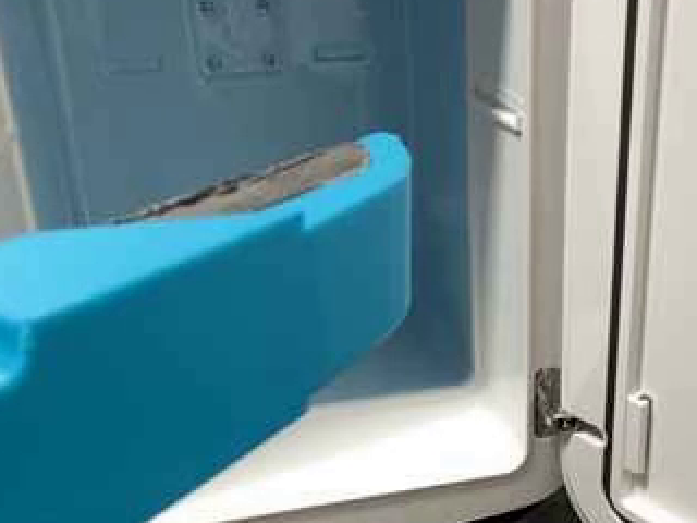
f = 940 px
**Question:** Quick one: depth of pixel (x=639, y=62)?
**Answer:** In this image, the depth of pixel (x=639, y=62) is roughly 33.7 cm.

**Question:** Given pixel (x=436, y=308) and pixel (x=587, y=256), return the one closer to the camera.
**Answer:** Between pixel (x=436, y=308) and pixel (x=587, y=256), the one closer to the camera is pixel (x=587, y=256).

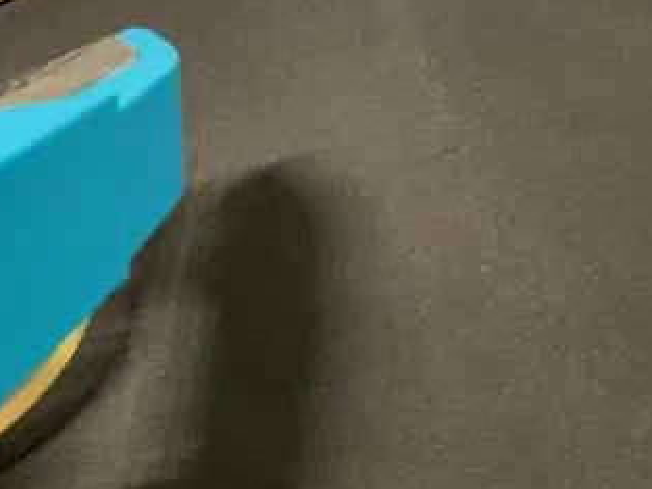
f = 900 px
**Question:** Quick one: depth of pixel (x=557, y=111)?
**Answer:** In this image, the depth of pixel (x=557, y=111) is roughly 21.6 cm.

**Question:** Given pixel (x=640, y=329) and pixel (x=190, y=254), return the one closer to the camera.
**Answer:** Between pixel (x=640, y=329) and pixel (x=190, y=254), the one closer to the camera is pixel (x=640, y=329).

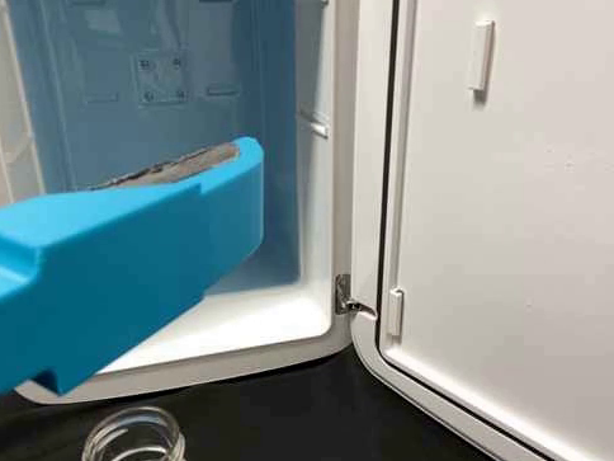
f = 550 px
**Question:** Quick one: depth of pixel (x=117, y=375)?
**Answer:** In this image, the depth of pixel (x=117, y=375) is roughly 41.2 cm.

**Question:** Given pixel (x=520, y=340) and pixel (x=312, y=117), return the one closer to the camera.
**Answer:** Between pixel (x=520, y=340) and pixel (x=312, y=117), the one closer to the camera is pixel (x=520, y=340).

